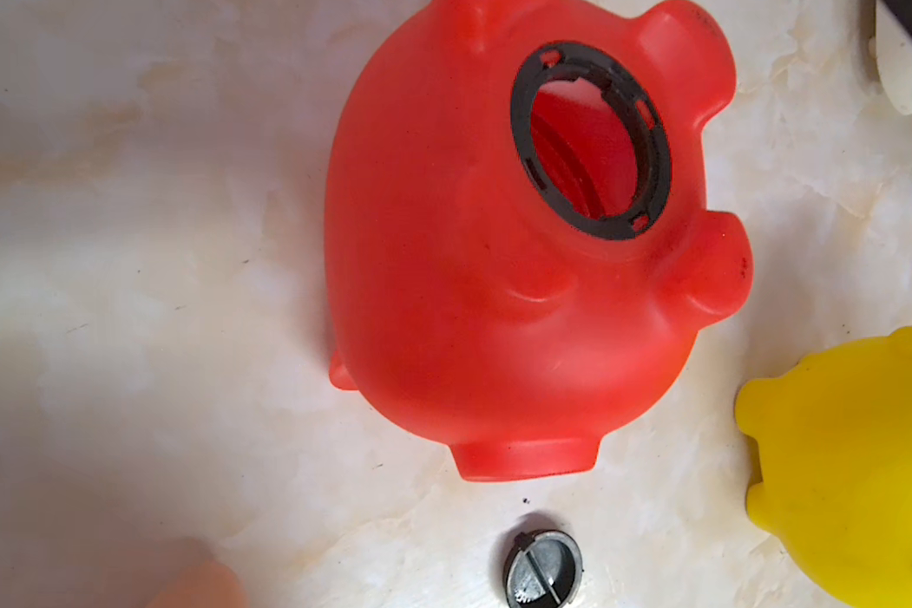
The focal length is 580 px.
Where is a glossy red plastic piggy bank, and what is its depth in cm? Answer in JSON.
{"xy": [536, 262], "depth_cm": 11.3}
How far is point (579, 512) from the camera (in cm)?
24.9
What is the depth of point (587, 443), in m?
0.146
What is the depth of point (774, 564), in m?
0.314
